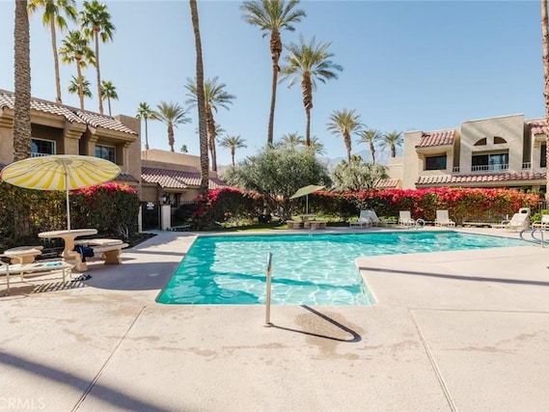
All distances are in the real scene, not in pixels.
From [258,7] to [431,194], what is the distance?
22.5 metres

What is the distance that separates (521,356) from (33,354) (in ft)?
18.2

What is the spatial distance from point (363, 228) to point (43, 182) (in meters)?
17.0

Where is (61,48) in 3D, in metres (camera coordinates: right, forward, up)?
(-24.66, 33.82, 18.17)

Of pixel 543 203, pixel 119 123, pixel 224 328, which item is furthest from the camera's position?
pixel 119 123

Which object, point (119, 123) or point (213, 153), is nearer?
point (119, 123)

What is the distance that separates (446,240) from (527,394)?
49.5 feet

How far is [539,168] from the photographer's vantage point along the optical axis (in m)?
24.7

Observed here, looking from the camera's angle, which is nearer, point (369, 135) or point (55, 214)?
point (55, 214)

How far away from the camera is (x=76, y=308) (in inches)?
190

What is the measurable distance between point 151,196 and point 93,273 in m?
21.9

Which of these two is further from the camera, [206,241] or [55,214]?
[206,241]

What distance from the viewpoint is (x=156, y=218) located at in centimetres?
2042

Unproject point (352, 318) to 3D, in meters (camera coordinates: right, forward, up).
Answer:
(1.15, 4.38, -1.67)

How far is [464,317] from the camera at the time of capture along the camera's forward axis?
14.6 feet

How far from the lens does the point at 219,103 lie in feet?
133

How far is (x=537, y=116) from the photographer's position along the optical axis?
26.8m

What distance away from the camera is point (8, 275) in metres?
5.61

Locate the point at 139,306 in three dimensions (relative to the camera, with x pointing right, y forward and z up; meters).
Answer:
(-2.26, 4.90, -1.68)

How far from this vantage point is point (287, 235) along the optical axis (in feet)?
55.9

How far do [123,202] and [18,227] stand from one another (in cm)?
428

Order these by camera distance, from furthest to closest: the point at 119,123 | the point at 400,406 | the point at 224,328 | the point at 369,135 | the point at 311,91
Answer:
the point at 369,135
the point at 311,91
the point at 119,123
the point at 224,328
the point at 400,406

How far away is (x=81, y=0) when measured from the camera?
3073 cm
